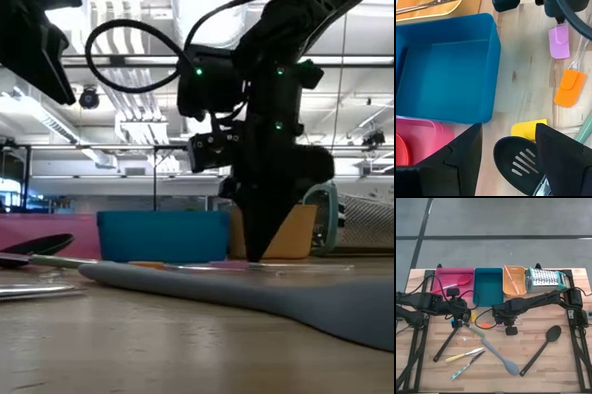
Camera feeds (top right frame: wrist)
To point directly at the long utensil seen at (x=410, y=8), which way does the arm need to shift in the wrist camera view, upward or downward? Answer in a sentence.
Shift up.

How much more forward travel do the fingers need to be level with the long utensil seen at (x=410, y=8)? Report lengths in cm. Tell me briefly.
Estimated 30.9 centimeters.

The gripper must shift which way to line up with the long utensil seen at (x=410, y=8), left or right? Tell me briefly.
From what I can see, left.

